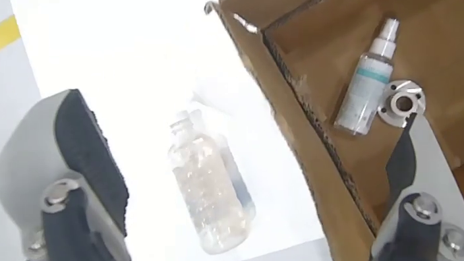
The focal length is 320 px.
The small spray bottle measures 0.039 metres across.
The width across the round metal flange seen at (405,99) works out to 0.050 metres.
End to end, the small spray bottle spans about 0.141 metres.
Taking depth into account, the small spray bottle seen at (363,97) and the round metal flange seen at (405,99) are 0.055 metres apart.
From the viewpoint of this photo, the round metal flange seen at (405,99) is 0.371 metres away.
